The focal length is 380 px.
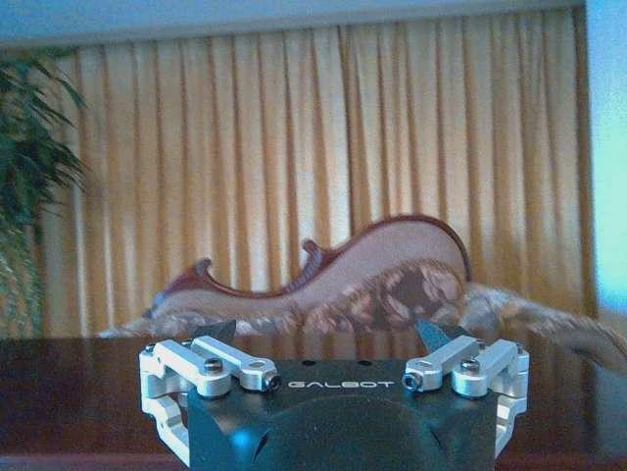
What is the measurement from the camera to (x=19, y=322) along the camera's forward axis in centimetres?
207.1

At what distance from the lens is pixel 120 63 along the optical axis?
258.0 centimetres

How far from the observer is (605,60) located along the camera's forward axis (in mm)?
1912

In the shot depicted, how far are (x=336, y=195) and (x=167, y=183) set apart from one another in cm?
114.3

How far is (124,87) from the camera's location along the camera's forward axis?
2.58m

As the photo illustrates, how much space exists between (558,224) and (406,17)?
1651 millimetres

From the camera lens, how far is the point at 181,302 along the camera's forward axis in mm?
1958

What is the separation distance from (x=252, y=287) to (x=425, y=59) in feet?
6.17

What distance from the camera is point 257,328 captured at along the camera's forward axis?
1.75m

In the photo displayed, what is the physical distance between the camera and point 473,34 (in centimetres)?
247.3

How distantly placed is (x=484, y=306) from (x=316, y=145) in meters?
1.62

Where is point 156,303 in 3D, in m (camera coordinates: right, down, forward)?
(-0.810, 0.346, 2.020)

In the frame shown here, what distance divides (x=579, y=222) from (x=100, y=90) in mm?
3282

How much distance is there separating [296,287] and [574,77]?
7.307ft

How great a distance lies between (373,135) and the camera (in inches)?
99.05

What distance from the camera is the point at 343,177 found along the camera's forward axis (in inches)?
97.08

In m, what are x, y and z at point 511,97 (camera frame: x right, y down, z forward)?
(1.311, -0.911, 2.461)

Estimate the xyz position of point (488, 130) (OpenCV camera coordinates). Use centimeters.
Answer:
(116.3, -69.7, 247.6)
